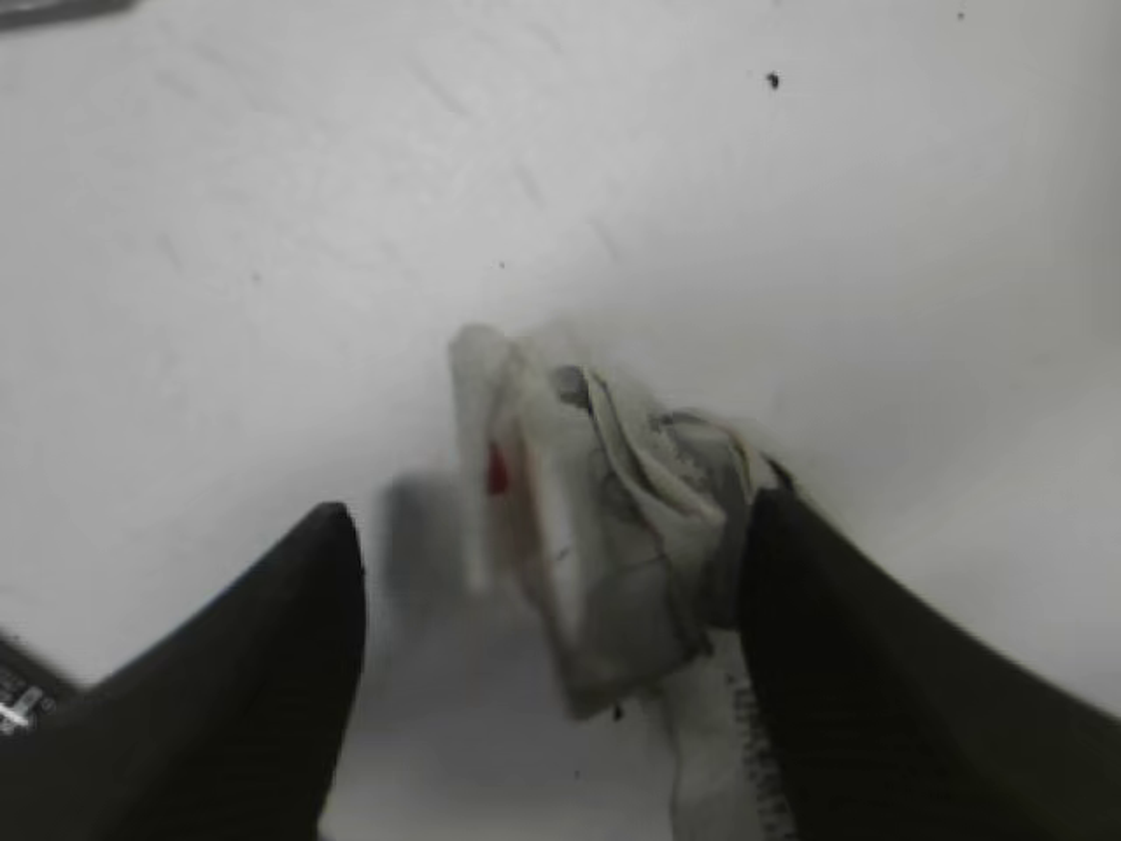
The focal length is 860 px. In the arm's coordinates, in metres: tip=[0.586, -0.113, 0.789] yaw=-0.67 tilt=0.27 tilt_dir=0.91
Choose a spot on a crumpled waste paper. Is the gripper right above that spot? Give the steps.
Crumpled waste paper: pixel (613, 526)
Spot straight below the gripper: (557, 568)
Offset right in the picture ≈ 0.007 m
Offset up in the picture ≈ 0.007 m
Picture right, in the arm's axes = (cos(yaw), sin(yaw)) = (cos(-0.67), sin(-0.67)) = (0.784, -0.621)
Picture up, in the arm's axes = (-sin(yaw), cos(yaw)) = (0.621, 0.784)
Move = offset right × picture right + offset up × picture up = 0.007 × (0.784, -0.621) + 0.007 × (0.621, 0.784) = (0.010, 0.001) m
Target = tip + move = (0.586, -0.113) + (0.010, 0.001) = (0.596, -0.112) m
Length of the move = √(0.010² + 0.001²) = 0.010 m
Lined up (within 0.02 m)? 0.010 < 0.02, so yes
